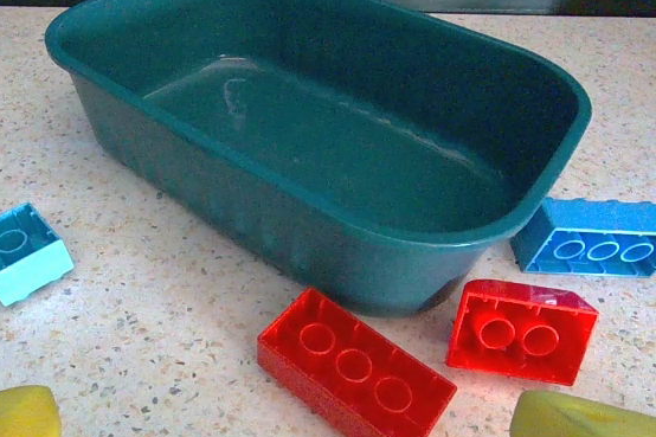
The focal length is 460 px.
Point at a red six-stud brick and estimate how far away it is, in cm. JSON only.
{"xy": [354, 376], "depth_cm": 15.8}
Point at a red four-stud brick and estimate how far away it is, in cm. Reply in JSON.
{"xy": [522, 332], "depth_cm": 16.3}
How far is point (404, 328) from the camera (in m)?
0.197
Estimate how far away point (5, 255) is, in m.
0.185
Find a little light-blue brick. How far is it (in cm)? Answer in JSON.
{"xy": [14, 254], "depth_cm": 18.7}
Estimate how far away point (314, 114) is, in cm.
29.8
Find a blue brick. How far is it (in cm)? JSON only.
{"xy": [591, 239], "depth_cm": 20.4}
